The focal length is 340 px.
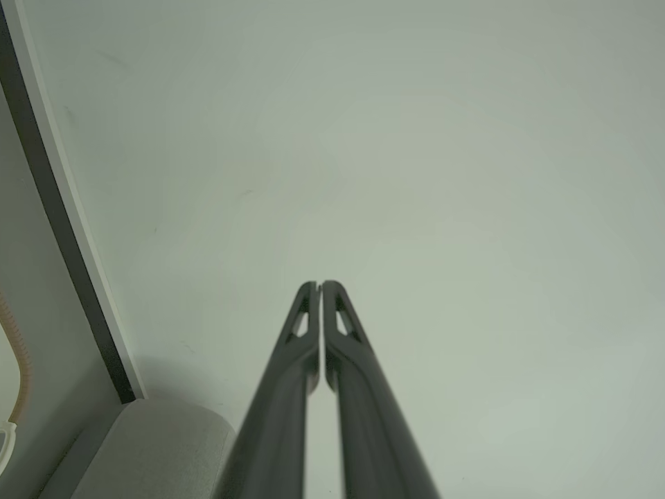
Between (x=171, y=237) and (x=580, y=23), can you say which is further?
(x=171, y=237)

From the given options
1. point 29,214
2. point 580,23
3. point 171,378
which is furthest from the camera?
point 171,378

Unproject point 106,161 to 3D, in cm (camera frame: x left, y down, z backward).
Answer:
(38.2, -14.9, -53.9)

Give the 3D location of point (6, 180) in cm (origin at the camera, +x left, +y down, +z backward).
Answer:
(50.6, -10.7, -47.5)

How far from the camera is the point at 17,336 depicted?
1.219 ft

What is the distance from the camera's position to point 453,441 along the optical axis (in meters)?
0.846

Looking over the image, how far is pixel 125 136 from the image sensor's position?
517 millimetres

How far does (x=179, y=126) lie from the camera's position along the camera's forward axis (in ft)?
1.668

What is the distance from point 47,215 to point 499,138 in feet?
2.522

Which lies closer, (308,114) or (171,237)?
(308,114)

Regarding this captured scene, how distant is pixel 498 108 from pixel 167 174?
527mm

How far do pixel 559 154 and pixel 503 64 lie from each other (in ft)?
0.545

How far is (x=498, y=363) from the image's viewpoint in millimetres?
743

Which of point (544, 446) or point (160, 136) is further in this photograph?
point (544, 446)

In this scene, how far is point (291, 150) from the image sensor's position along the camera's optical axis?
52.8 centimetres

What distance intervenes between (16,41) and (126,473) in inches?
27.26

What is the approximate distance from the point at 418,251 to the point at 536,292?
238 millimetres

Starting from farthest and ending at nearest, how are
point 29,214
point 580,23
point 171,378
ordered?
point 171,378, point 29,214, point 580,23

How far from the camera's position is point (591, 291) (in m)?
0.648

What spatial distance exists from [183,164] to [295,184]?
0.614 ft

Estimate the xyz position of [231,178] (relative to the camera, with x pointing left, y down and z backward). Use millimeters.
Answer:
(169, -118, -552)

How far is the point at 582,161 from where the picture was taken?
530 mm

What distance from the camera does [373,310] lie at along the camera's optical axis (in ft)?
2.294
